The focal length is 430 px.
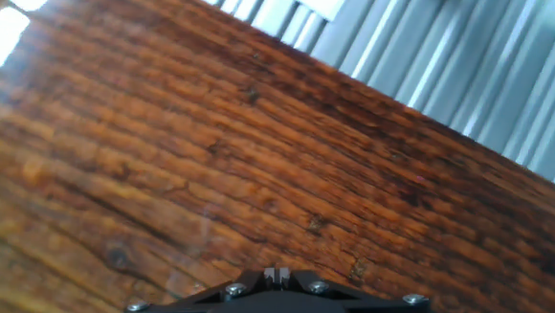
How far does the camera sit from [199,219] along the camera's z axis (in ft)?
1.698

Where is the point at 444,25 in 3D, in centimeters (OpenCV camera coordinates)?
(21.2, -16.6, 54.7)

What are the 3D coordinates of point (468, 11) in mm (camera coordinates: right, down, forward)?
(244, -186, 550)

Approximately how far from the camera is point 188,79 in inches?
20.35

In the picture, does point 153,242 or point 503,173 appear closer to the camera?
point 153,242

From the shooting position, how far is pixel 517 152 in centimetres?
55.3

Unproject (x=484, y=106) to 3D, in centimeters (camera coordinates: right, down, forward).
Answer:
(26.5, -6.4, 55.1)

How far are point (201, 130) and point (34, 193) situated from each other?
0.658ft

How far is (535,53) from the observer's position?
55.8 cm

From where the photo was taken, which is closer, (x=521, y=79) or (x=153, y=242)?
(x=153, y=242)

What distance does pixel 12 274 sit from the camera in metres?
0.500

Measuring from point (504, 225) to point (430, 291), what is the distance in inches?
5.03

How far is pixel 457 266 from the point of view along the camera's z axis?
542mm

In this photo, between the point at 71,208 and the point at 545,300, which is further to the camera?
the point at 545,300

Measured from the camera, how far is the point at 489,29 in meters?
0.553

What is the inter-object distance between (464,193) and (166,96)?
38.8cm

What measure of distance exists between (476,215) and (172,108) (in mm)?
399

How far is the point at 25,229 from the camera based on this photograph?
0.501 m

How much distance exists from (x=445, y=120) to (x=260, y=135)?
235mm

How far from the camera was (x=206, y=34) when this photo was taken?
0.519m

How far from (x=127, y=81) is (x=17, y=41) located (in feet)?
0.422
